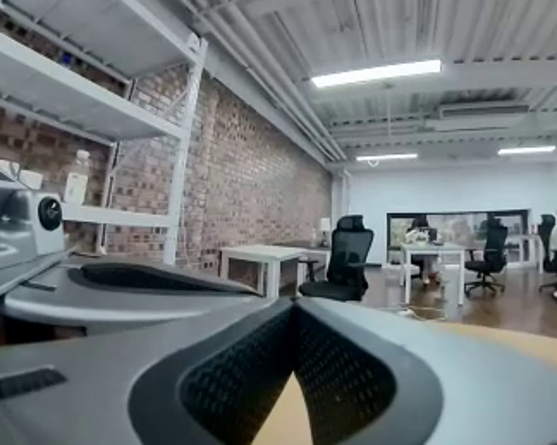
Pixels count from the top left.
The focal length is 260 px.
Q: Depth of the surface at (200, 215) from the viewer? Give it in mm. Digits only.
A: 2061
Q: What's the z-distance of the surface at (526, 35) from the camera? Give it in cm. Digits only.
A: 139.7
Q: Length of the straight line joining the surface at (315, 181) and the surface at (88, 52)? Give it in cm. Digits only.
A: 396.1
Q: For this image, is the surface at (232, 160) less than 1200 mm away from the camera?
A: no
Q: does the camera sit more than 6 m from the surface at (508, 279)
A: no
